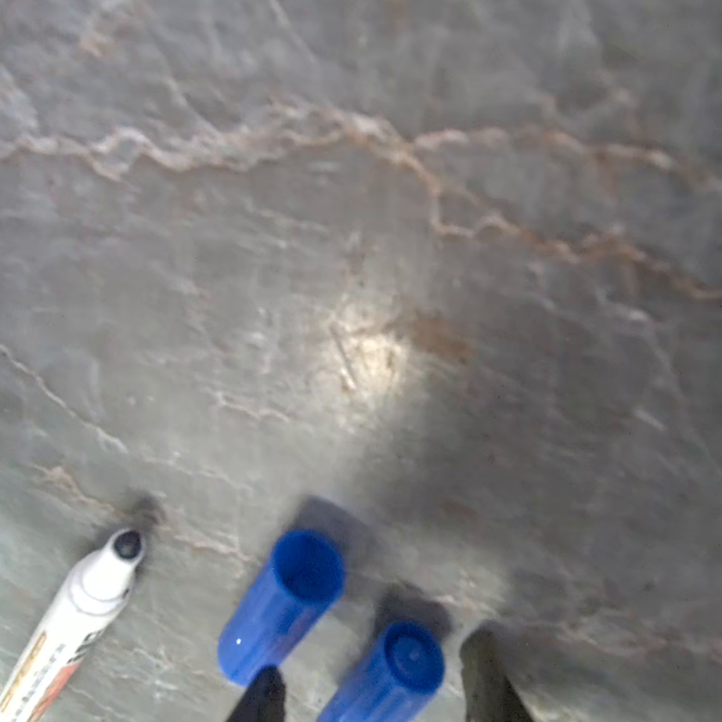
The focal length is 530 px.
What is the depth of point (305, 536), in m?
0.095
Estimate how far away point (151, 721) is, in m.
0.155
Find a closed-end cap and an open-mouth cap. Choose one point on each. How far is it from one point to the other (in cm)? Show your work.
Closed-end cap: pixel (377, 699), depth ≈ 9.4 cm
Open-mouth cap: pixel (279, 605), depth ≈ 9.1 cm
Difference across the image ≈ 2.4 cm
Depth difference = 9.4 − 9.1 = 0.3 cm
Total distance = √(difference across the image² + depth difference²) = √(2.4² + 0.3²) = 2.4 cm
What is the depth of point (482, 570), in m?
0.087
